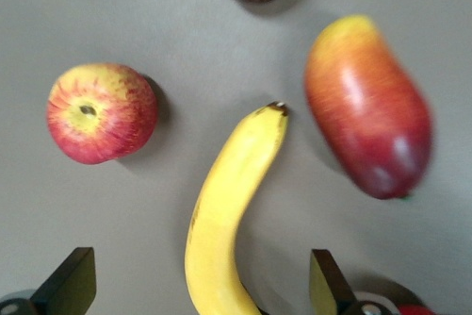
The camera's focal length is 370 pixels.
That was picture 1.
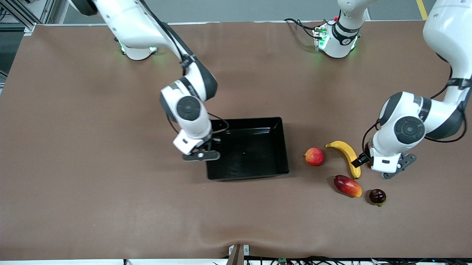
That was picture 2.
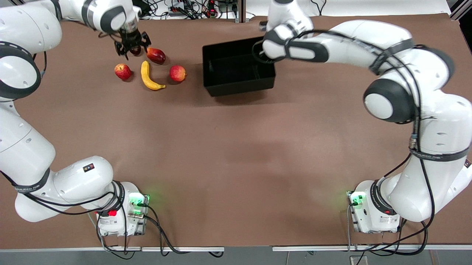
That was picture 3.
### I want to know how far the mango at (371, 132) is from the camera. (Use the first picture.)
216 mm

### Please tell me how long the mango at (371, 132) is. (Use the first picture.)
111 mm

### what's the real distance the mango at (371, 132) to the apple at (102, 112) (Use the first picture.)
171 mm

